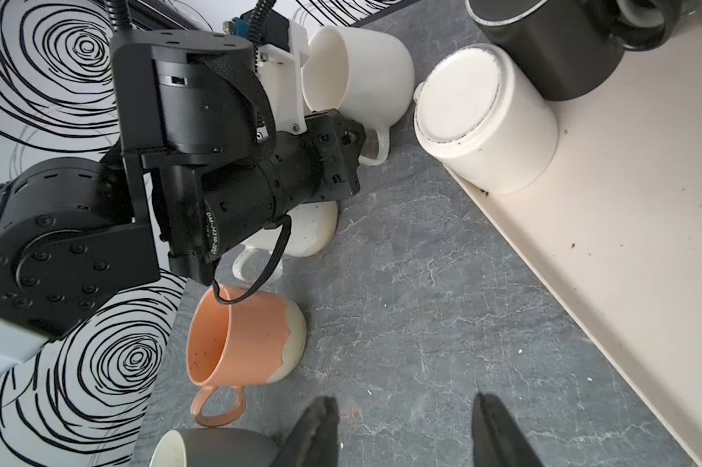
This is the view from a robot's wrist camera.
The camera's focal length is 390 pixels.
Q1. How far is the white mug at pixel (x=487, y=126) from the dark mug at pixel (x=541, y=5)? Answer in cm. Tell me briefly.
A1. I'd say 7 centimeters.

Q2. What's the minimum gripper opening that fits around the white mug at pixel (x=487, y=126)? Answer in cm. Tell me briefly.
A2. Just about 8 centimeters.

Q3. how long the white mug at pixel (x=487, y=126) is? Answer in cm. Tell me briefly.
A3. 11 centimeters or so.

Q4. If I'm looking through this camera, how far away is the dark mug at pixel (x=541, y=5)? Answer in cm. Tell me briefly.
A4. Close to 23 centimeters.

